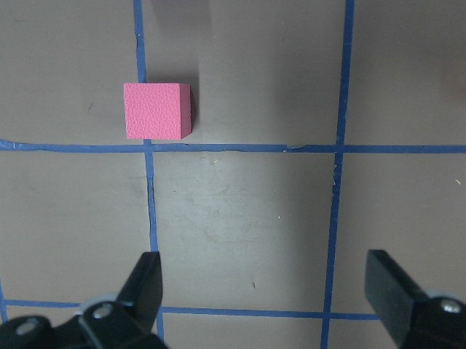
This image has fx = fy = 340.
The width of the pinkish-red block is 7.2 centimeters.
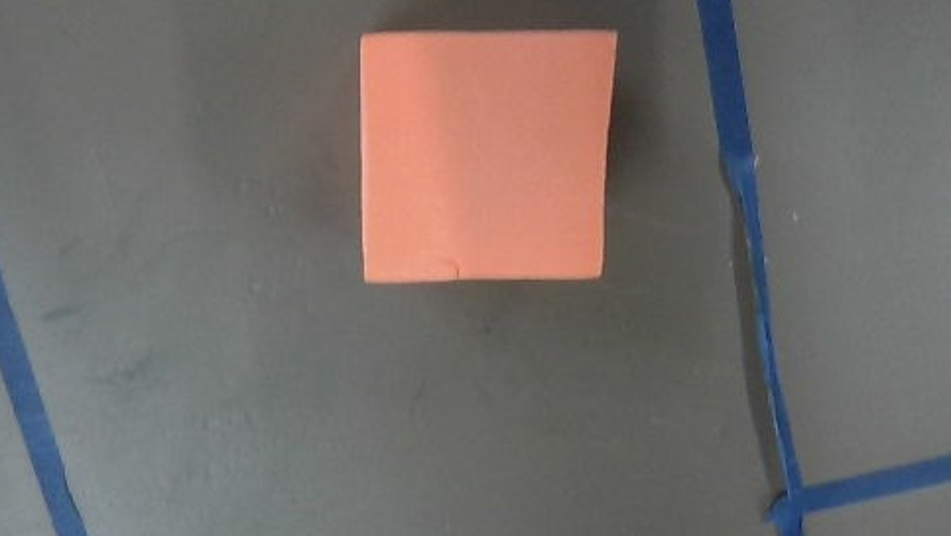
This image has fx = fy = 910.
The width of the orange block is 5.9 centimeters.
